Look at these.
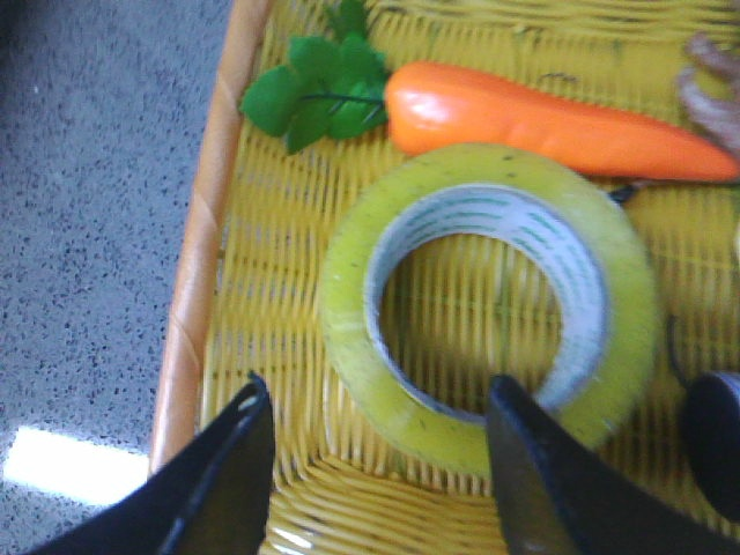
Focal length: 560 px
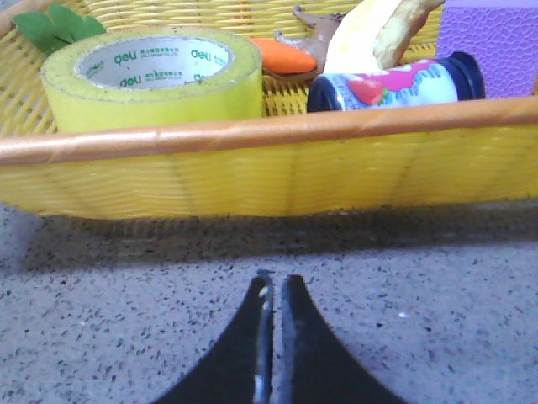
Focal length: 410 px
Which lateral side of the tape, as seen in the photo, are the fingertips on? right
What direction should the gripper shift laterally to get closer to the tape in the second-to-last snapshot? right
